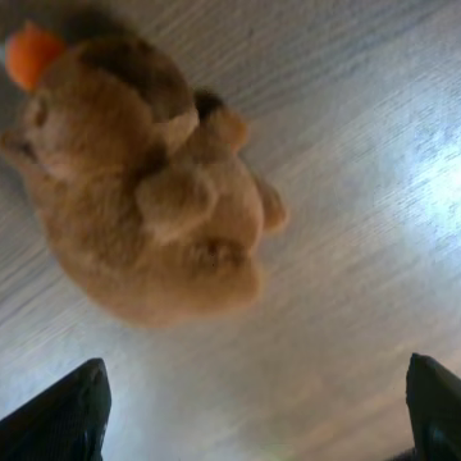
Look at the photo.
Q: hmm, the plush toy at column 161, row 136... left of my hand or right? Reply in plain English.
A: From the hand's current position, the plush toy at column 161, row 136 is to the left.
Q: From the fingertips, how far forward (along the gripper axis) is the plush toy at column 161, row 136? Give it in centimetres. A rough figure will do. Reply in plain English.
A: The fingertips would draw even with the plush toy at column 161, row 136 after a forward move of 7 centimeters.
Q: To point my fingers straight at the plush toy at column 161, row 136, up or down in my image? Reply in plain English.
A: In the wrist camera image, pointing straight at the plush toy at column 161, row 136 requires the gripper to move up.
